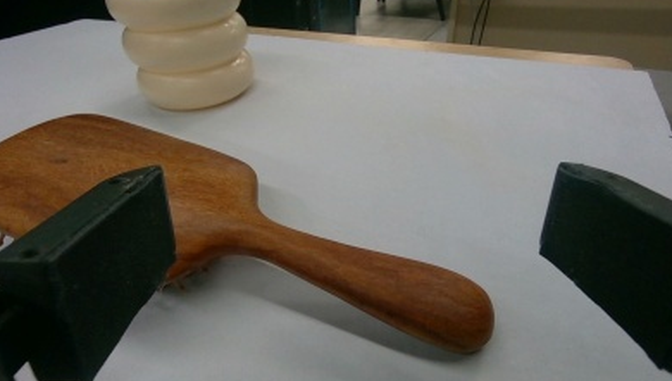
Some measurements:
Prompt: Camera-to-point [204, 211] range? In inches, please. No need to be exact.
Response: 6 inches

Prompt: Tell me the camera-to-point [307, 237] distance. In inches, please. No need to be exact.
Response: 6 inches

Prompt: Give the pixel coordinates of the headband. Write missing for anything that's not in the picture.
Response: missing

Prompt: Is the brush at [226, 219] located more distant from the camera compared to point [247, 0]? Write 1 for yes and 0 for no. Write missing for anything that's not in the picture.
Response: 0

